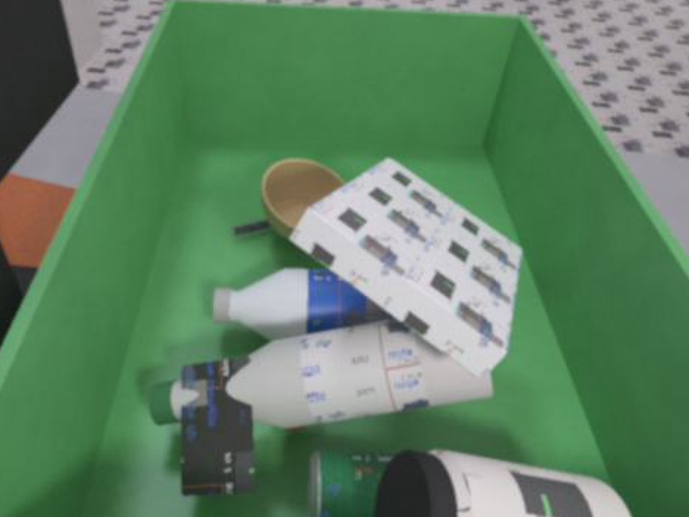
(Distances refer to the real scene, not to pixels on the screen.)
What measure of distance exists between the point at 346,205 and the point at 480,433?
0.777ft

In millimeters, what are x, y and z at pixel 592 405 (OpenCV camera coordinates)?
(197, 117, 483)

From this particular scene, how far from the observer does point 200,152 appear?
71.3cm

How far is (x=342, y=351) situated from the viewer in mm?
379

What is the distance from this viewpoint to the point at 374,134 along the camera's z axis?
29.92 inches

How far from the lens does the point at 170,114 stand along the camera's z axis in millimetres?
624

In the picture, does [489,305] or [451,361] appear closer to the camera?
[489,305]

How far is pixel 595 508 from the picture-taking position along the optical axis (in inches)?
12.41

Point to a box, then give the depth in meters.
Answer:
[420,261], 0.336 meters

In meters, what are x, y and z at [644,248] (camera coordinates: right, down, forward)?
(0.208, -0.007, 0.421)

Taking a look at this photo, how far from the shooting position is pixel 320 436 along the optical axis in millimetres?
455

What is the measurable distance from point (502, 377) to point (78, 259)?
35.4 centimetres

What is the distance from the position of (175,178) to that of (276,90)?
0.539 ft

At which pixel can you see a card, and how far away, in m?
[215, 432], 0.389 m

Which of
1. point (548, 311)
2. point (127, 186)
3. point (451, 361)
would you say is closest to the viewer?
point (451, 361)

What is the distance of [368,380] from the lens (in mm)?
371

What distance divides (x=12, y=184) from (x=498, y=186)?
565 mm

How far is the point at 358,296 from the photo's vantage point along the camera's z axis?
18.74 inches

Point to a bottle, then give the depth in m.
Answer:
(337, 377), 0.373 m
